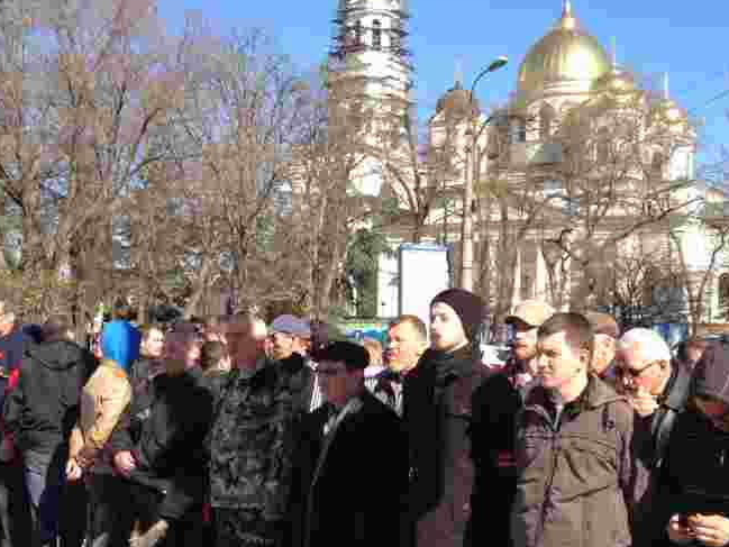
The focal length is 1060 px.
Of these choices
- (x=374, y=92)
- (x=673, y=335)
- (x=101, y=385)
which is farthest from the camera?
(x=673, y=335)

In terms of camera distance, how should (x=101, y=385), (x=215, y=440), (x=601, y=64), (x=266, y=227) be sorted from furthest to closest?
1. (x=601, y=64)
2. (x=266, y=227)
3. (x=101, y=385)
4. (x=215, y=440)

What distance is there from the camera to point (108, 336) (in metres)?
7.49

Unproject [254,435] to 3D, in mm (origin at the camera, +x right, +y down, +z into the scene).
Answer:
(-571, 840, 5520)

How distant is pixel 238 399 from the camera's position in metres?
5.61

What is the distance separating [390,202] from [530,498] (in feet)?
117

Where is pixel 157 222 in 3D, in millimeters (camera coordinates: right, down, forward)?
(-6219, -1513, 32426)

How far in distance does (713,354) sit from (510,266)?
40872 millimetres

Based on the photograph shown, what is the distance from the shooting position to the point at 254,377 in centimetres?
560

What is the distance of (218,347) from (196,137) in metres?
24.4

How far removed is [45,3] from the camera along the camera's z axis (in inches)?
1240

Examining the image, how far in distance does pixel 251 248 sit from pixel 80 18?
8.71 meters

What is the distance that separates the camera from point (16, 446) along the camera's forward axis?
8.08 meters

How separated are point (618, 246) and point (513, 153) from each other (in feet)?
27.0

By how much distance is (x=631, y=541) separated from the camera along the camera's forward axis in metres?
4.03

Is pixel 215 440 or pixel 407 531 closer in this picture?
pixel 407 531

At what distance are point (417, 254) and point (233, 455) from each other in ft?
21.9

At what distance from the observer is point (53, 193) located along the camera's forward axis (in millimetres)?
33016

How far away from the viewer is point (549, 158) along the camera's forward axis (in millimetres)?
48325

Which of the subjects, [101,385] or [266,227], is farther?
[266,227]

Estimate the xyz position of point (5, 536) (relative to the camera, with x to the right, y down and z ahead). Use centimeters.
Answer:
(-290, 212, 860)

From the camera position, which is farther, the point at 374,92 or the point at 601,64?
the point at 601,64

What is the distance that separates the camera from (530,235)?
4900 cm
